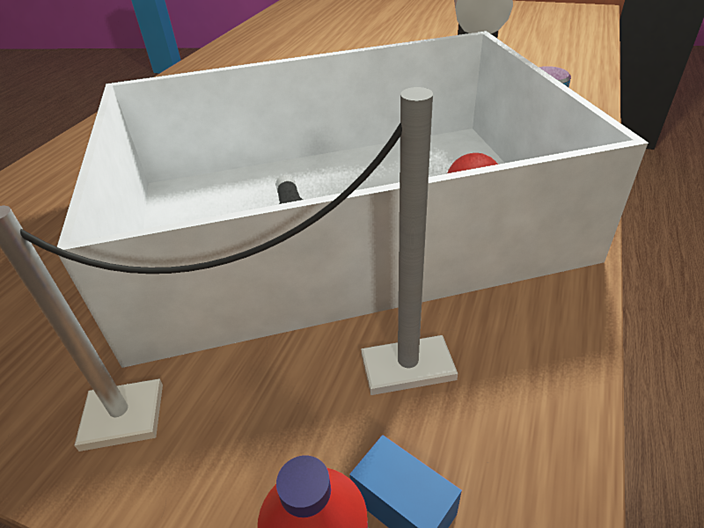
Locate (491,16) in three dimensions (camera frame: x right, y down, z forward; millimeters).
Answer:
(239, -424, 879)

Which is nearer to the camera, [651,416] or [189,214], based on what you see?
[189,214]

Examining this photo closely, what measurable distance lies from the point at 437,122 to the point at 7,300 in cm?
71.8

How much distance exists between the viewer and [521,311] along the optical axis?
1.985 feet

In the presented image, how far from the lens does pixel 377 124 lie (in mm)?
893

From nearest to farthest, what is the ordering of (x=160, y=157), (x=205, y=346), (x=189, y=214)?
(x=205, y=346)
(x=189, y=214)
(x=160, y=157)

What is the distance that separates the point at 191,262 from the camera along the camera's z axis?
0.504 meters

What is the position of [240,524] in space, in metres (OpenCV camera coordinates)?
(-0.095, 0.223, 0.438)

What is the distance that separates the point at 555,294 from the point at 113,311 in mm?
499

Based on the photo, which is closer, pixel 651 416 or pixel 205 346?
pixel 205 346

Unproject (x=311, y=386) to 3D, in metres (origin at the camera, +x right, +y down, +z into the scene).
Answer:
(-0.043, 0.129, 0.540)

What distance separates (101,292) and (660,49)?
253.4cm

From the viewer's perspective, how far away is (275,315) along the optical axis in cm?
57.8

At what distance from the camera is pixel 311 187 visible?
0.825 meters

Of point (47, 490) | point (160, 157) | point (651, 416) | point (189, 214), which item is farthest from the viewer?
point (651, 416)

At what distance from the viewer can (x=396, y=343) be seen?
22.00 inches

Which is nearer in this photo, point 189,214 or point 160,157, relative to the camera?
point 189,214

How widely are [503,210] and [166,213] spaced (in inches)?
19.93

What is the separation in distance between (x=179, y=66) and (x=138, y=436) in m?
1.042

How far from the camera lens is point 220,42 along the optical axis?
1.394m

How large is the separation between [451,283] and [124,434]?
1.267 feet

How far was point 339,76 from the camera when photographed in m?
0.822

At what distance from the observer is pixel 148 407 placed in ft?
1.687
